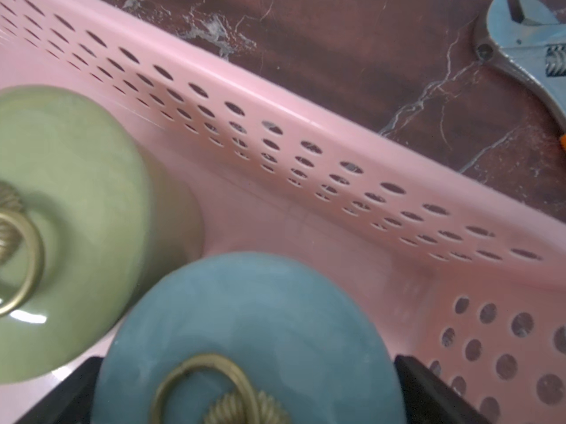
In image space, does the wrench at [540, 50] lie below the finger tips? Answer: No.
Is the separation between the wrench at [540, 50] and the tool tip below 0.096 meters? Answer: No.
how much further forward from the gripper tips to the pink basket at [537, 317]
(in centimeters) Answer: 1 centimeter.
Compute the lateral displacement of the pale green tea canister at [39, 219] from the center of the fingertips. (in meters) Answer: 0.05 meters to the left.
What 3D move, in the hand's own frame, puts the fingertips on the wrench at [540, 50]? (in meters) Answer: The gripper should go 0.16 meters to the right, 0.08 meters up and 0.12 meters forward.
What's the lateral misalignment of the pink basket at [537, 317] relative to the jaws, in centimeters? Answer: 10 centimeters to the right.
